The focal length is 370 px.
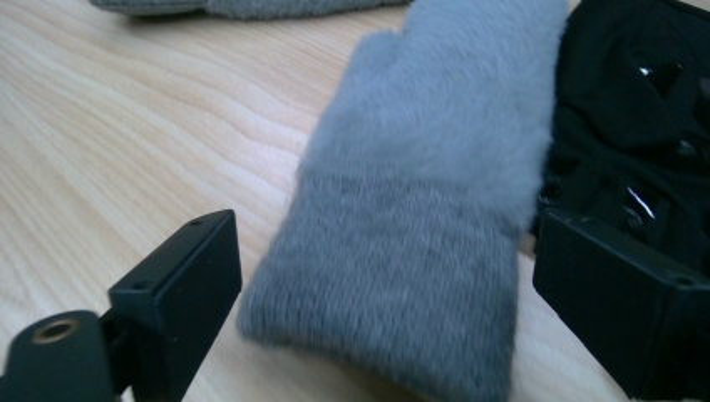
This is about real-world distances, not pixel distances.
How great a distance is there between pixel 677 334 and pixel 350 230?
0.085 metres

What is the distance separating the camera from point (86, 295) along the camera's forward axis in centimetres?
13.7

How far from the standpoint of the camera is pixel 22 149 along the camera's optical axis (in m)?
0.170

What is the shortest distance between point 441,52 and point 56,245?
17.9cm

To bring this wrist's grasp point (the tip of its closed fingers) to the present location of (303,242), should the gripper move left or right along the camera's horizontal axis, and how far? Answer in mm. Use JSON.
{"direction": "left", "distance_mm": 26}

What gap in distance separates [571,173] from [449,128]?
6.0 cm

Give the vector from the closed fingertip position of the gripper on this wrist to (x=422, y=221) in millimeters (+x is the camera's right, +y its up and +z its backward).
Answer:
(14, -1, -11)

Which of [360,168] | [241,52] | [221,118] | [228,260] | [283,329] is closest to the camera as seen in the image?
[228,260]

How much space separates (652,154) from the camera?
0.520 ft

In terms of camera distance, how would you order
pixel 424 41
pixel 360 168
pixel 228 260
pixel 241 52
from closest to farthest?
pixel 228 260
pixel 360 168
pixel 424 41
pixel 241 52

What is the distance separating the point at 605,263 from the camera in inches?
2.89

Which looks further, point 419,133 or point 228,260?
point 419,133

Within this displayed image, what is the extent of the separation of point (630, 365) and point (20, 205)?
216mm

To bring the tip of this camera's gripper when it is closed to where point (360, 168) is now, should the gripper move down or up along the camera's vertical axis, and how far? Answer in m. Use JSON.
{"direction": "up", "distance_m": 0.018}

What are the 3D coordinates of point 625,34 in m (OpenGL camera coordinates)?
(0.148, 0.091, -0.197)

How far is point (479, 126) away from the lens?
0.139m

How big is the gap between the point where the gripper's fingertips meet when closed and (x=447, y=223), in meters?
0.025

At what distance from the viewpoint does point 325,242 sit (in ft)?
0.405

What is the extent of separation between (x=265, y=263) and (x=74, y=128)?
0.436ft

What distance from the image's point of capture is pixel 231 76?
0.647 ft

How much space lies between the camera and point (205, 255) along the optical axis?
7.6cm

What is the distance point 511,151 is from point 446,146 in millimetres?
25

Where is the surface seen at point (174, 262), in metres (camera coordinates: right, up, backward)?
(-0.034, -0.012, -0.069)

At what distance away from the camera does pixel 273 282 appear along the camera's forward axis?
119 millimetres

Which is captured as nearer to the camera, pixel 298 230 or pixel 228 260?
pixel 228 260

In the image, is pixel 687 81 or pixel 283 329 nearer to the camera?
pixel 283 329

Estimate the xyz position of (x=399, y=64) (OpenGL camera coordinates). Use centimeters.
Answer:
(1.9, 5.9, -15.7)
